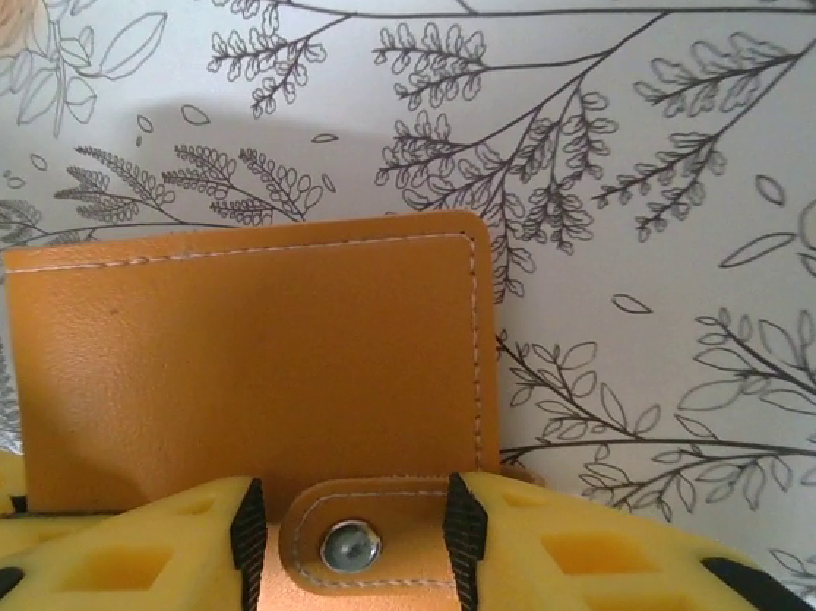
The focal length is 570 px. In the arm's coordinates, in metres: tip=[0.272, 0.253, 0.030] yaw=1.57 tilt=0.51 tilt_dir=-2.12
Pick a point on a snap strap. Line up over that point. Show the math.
Snap strap: pixel (392, 575)
Spot straight below the gripper: (359, 499)
Offset right in the picture: about 0.006 m
Offset up in the picture: about -0.013 m
Picture right, in the arm's axes = (cos(yaw), sin(yaw)) = (cos(1.57), sin(1.57)) = (0.001, 1.000)
Picture up, in the arm's axes = (-sin(yaw), cos(yaw)) = (-1.000, 0.001)
Move = offset right * picture right + offset up * picture up = 0.006 * (0.001, 1.000) + (-0.013) * (-1.000, 0.001) = (0.013, 0.006) m
Target = tip + move = (0.272, 0.253) + (0.013, 0.006) = (0.285, 0.259) m
Length of the move = sqrt(0.013^2 + 0.006^2) = 0.014 m
Lined up before the move (within 0.02 m)? 0.014 < 0.02, so yes
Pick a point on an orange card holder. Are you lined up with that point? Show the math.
Orange card holder: pixel (246, 370)
Spot straight below the gripper: (359, 499)
Offset right in the picture: about -0.017 m
Offset up in the picture: about 0.021 m
Picture right, in the arm's axes = (cos(yaw), sin(yaw)) = (cos(1.57), sin(1.57)) = (0.001, 1.000)
Picture up, in the arm's axes = (-sin(yaw), cos(yaw)) = (-1.000, 0.001)
Move = offset right * picture right + offset up * picture up = -0.017 * (0.001, 1.000) + 0.021 * (-1.000, 0.001) = (-0.021, -0.017) m
Target = tip + move = (0.272, 0.253) + (-0.021, -0.017) = (0.251, 0.236) m
Length of the move = sqrt((-0.021)^2 + (-0.017)^2) = 0.027 m
Lined up (within 0.02 m)? 0.027 >= 0.02, so no
